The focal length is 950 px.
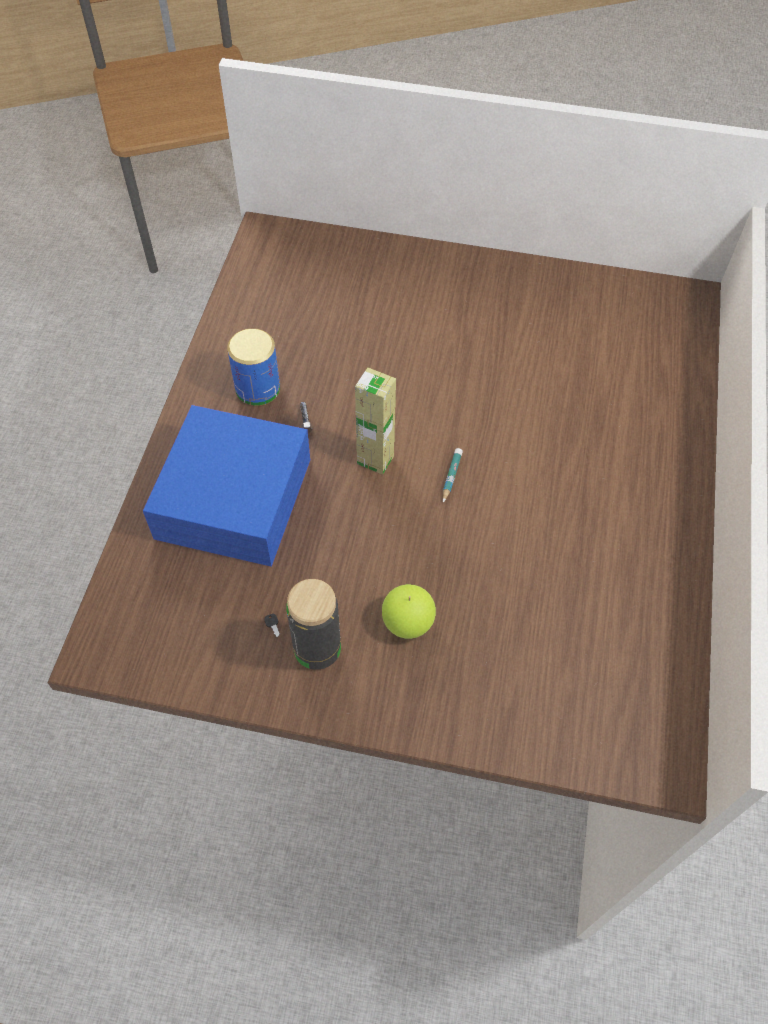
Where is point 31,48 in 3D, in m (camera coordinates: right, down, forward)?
(-1.219, -1.604, 3.299)

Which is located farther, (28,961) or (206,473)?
(28,961)

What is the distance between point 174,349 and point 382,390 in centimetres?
165.7

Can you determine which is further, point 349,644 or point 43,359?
point 43,359

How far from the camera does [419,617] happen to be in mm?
1295

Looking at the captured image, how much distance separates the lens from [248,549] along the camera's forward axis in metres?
1.376

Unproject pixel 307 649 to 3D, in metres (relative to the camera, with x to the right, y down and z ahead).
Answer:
(-0.101, 0.181, 1.257)

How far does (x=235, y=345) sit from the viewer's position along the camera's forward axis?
1.488 m

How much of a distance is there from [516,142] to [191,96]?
152.6 cm

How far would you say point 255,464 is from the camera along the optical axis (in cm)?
140.3

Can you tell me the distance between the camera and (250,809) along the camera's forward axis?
6.968 ft

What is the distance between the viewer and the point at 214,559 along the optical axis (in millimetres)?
1410

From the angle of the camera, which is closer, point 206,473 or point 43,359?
point 206,473

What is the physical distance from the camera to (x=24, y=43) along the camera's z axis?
3.278 metres

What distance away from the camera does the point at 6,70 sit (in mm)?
3335

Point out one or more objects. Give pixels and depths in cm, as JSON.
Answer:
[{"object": "can", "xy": [254, 366], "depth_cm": 147.8}, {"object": "box", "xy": [229, 485], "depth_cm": 138.3}]

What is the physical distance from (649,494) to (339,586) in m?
0.503

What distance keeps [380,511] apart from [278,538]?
0.535ft
